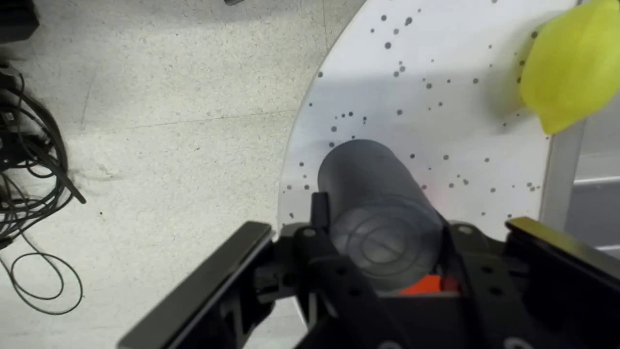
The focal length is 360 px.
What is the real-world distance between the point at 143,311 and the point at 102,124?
568 millimetres

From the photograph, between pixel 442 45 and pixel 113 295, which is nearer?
pixel 442 45

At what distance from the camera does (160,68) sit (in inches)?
29.37

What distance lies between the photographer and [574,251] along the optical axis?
4.11 inches

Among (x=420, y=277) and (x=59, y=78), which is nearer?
(x=420, y=277)

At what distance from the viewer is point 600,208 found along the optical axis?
0.258m

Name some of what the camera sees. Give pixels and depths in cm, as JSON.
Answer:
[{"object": "cup", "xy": [386, 213], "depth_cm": 13.3}]

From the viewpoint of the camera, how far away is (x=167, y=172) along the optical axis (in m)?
0.849

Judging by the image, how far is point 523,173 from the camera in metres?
0.209

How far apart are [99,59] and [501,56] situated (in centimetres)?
79.9

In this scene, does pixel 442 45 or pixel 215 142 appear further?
pixel 215 142

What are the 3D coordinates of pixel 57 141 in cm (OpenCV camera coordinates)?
(-57.9, -7.6, 81.7)

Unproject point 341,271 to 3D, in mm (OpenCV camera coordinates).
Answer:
(9, 26, 95)

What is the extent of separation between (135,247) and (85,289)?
237 millimetres

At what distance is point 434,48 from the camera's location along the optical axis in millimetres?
180

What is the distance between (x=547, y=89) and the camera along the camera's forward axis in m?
0.159

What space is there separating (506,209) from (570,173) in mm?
39

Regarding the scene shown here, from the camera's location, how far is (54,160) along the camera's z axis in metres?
0.820
